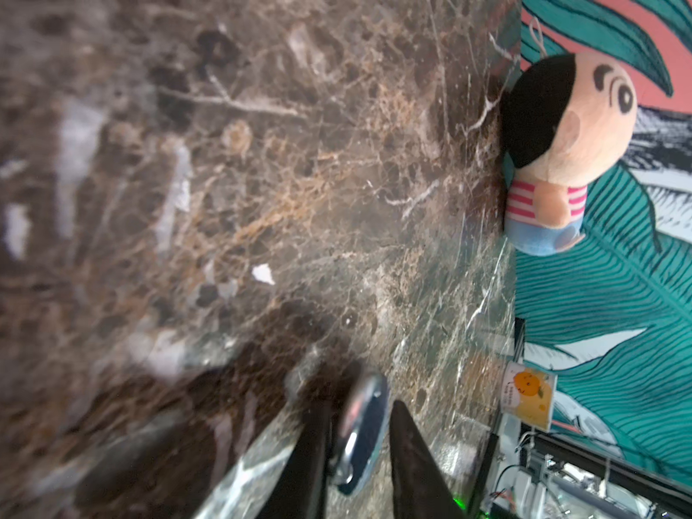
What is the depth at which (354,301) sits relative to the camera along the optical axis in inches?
4.95

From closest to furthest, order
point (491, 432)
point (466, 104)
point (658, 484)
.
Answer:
1. point (466, 104)
2. point (491, 432)
3. point (658, 484)

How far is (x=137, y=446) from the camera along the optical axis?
6.9 centimetres

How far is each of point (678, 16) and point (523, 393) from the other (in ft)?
1.419

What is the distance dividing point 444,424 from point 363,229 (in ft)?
0.646

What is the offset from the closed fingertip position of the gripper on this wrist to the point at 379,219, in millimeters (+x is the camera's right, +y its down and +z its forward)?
(13, -65, 37)

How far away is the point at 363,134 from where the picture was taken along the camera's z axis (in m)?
0.116

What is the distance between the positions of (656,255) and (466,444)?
34.1cm

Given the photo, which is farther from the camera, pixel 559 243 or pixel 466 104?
pixel 559 243

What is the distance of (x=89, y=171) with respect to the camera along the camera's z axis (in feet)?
0.185

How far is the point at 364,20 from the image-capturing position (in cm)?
10.8

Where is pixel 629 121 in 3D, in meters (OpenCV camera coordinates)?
(0.222, -0.101, 0.217)

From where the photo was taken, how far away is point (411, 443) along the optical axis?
0.243ft

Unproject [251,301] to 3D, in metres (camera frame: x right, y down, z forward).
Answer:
(-0.028, 0.011, 0.087)

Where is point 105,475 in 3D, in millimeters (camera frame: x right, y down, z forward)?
(-51, 43, 66)

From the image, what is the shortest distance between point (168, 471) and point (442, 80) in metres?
0.199

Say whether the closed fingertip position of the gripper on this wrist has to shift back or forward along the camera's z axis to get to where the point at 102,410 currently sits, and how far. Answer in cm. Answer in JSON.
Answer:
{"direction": "back", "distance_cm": 3.2}

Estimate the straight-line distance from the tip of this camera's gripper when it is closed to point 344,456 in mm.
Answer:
18

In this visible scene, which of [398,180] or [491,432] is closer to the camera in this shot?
[398,180]

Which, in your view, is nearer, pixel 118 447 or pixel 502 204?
pixel 118 447

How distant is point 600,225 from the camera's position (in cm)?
38.6

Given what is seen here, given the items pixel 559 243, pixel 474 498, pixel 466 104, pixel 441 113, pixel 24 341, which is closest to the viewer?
pixel 24 341

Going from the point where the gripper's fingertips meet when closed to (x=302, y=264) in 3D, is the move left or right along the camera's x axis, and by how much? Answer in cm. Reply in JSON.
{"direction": "left", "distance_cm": 1.8}

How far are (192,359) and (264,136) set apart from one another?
5.9 cm

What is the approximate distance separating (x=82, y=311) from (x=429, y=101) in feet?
0.541

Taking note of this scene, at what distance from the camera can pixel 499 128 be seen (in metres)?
0.267

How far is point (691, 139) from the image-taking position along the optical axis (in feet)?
0.979
